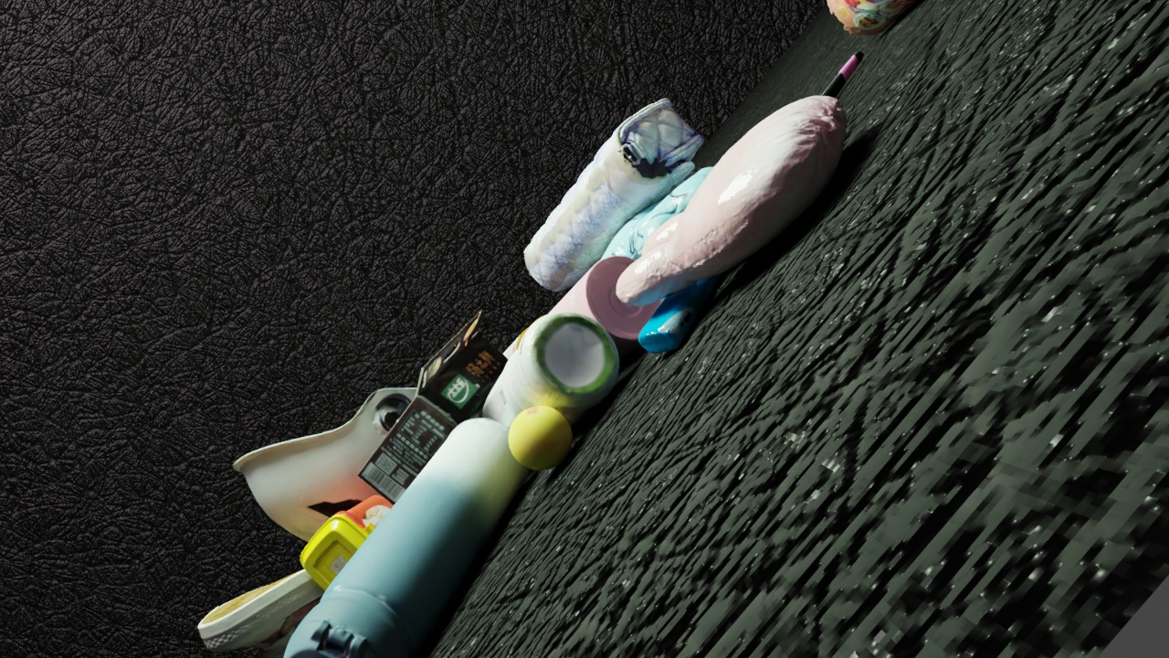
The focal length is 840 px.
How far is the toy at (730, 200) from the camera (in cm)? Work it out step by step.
Edge pixels: (625, 304), (840, 103)
Physical size ≈ 17.0 cm
Size in the image = sqrt((840 - 625)^2 + (304 - 103)^2) = 294 px
Distance = focal length * physical size / size in the image = 840 * 17.0 / 294 = 48.6 cm
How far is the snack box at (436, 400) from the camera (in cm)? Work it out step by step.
Edge pixels: (491, 344), (365, 482)
Physical size ≈ 15.0 cm
Size in the image = sqrt((491 - 365)^2 + (482 - 344)^2) = 187 px
Distance = focal length * physical size / size in the image = 840 * 15.0 / 187 = 67.4 cm
